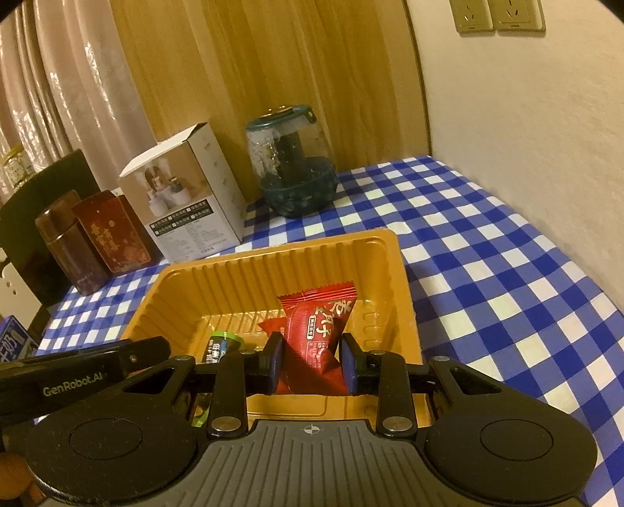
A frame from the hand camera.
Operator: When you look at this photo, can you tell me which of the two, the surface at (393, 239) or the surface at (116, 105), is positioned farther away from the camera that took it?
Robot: The surface at (116, 105) is further away.
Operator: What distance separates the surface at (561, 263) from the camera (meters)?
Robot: It's about 0.239 metres away.
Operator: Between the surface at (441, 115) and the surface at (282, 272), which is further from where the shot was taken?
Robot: It's the surface at (441, 115).
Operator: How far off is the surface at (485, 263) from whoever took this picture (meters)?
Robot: Roughly 0.281 metres.
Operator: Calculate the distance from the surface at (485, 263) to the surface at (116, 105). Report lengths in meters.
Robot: It's about 1.543 metres.
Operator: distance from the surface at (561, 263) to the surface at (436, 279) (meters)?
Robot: About 0.159 metres.
